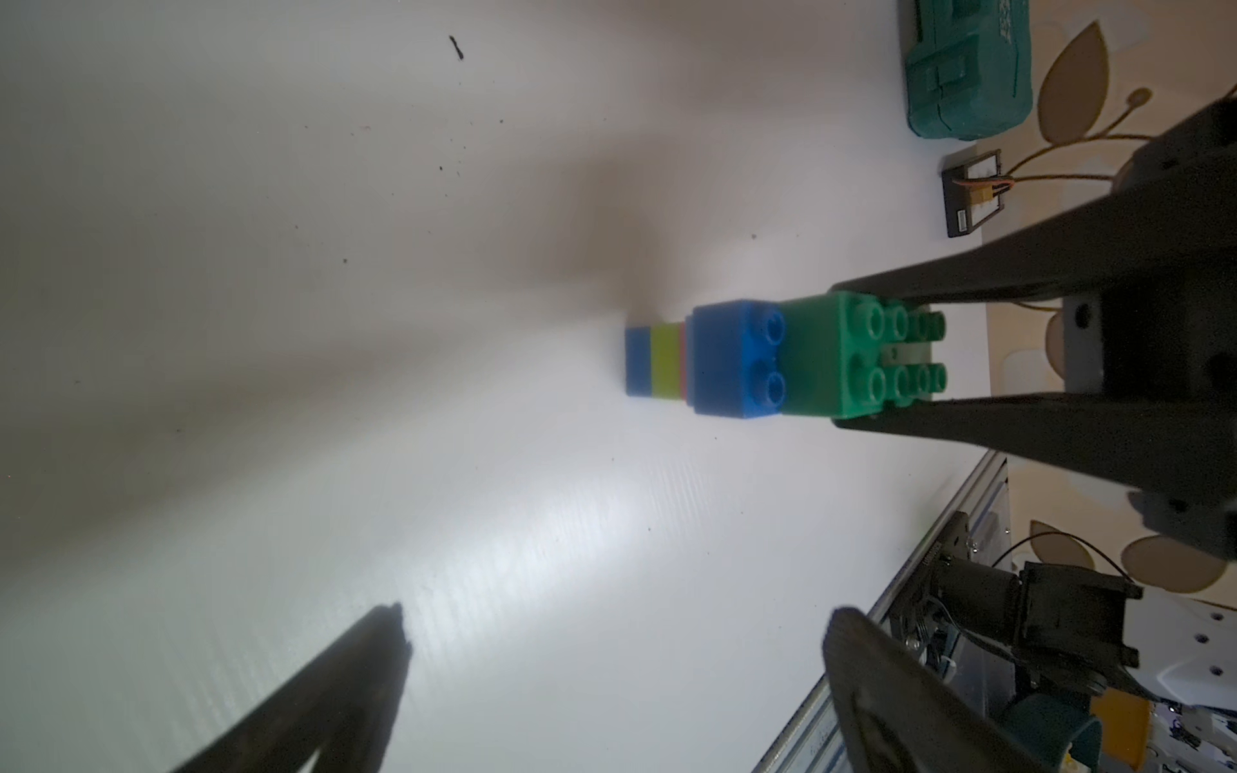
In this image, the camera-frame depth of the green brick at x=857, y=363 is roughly 131 millimeters.
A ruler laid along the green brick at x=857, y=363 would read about 53 millimeters.
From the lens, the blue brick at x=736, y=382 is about 144 millimeters away.
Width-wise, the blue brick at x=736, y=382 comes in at 29 millimeters.
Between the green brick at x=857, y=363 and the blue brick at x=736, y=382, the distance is 36 millimeters.
